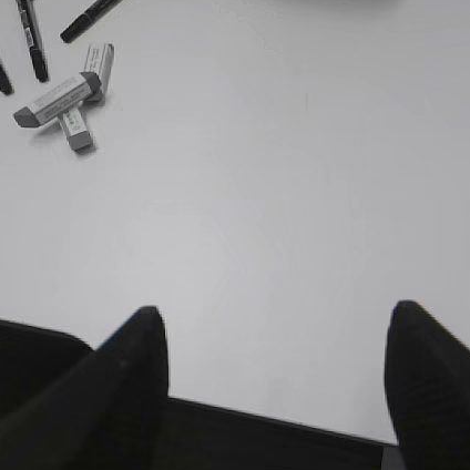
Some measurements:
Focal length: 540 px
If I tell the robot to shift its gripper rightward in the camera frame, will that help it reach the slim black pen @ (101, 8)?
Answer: no
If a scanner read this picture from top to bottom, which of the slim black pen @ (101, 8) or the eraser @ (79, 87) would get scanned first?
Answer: the slim black pen
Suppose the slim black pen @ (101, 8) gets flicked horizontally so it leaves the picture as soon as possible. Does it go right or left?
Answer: left
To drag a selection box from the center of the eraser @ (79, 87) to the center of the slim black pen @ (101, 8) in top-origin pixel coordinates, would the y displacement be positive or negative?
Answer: negative
